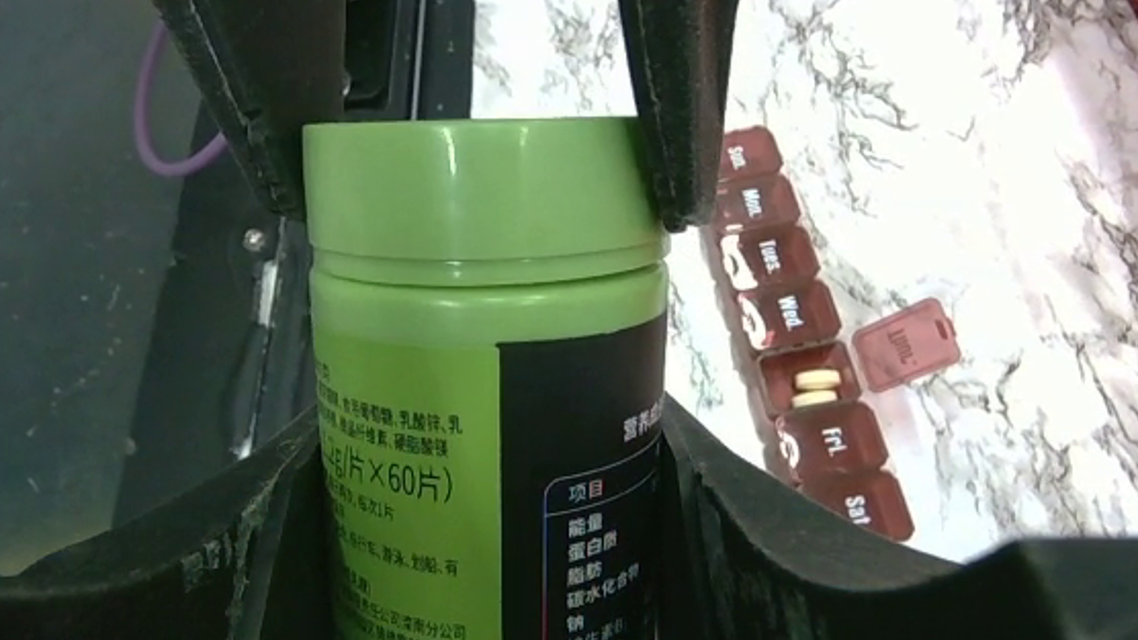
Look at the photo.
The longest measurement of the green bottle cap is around 41mm.
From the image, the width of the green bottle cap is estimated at 18mm.
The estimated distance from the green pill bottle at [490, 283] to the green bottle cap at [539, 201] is 10mm.
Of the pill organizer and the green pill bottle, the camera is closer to the green pill bottle.
